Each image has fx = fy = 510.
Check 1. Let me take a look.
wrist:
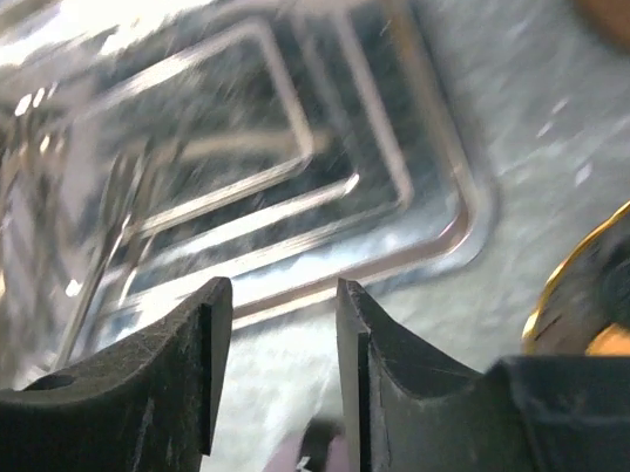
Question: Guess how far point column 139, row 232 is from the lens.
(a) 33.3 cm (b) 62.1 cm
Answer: (a)

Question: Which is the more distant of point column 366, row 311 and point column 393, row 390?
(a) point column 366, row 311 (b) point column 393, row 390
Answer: (a)

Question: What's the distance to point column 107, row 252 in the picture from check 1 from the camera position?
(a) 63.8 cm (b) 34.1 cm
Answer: (b)

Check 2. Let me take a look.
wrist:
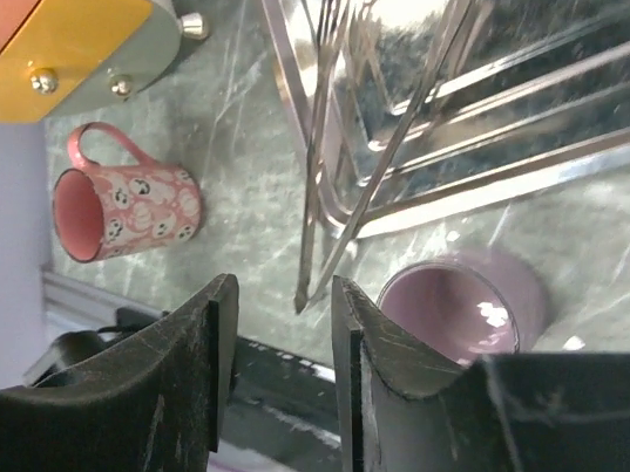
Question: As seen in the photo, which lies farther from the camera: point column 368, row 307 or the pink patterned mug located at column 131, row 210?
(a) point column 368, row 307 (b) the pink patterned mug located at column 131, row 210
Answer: (b)

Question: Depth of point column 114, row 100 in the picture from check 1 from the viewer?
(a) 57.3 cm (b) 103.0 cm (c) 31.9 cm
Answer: (c)

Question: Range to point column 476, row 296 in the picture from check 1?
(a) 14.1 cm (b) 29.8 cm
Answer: (b)

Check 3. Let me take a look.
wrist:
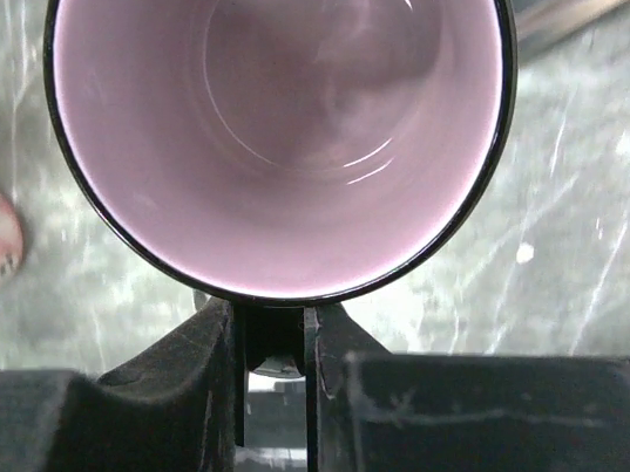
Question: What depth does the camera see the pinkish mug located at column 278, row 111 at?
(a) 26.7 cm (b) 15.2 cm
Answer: (b)

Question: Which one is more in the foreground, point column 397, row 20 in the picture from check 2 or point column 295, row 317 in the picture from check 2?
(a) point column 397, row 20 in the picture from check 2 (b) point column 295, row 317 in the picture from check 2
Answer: (a)

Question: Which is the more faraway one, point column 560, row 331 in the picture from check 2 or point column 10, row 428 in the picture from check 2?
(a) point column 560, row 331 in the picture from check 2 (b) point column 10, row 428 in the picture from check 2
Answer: (a)

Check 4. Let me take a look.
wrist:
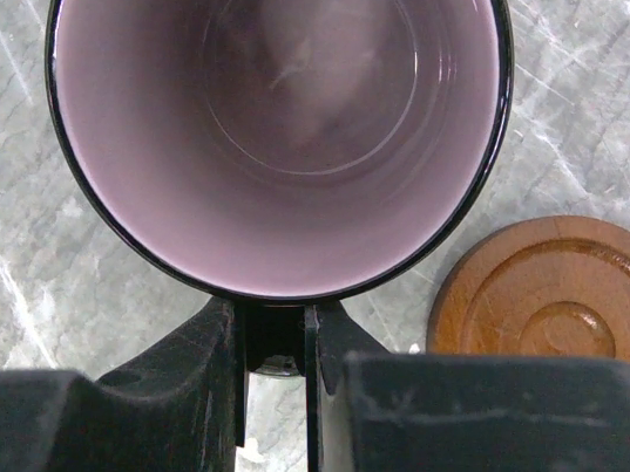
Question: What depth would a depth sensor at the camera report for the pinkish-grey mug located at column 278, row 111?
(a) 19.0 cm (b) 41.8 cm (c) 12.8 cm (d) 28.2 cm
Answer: (c)

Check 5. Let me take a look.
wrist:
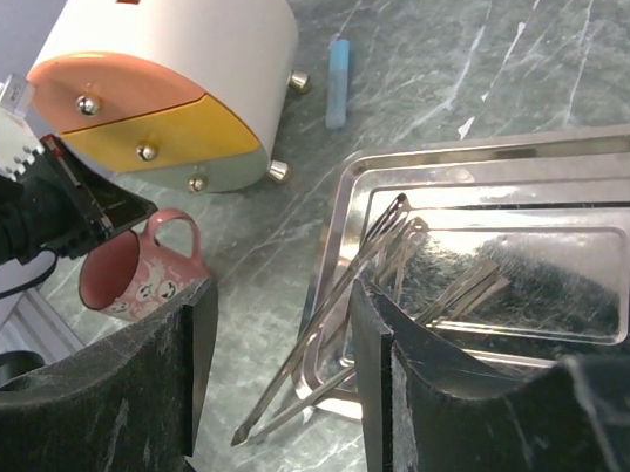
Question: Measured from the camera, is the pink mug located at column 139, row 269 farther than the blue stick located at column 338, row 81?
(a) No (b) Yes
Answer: (a)

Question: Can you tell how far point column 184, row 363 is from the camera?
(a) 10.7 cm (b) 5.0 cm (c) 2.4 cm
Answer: (a)

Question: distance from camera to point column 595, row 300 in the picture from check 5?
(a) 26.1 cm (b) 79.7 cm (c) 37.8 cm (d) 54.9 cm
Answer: (c)

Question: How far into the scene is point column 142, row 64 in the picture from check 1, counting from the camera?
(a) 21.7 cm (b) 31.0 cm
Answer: (b)

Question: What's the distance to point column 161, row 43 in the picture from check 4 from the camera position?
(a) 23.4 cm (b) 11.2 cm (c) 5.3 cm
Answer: (b)

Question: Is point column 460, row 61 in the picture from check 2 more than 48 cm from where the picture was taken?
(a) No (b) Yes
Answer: (a)

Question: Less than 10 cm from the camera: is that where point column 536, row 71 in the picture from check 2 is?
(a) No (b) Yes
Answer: (a)

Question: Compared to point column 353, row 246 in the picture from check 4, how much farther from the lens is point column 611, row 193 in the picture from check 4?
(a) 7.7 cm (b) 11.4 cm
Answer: (b)

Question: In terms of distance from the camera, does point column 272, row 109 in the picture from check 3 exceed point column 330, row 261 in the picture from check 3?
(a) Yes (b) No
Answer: (a)

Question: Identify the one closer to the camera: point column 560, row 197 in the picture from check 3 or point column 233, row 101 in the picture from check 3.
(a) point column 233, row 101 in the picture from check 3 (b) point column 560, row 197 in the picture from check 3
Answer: (a)

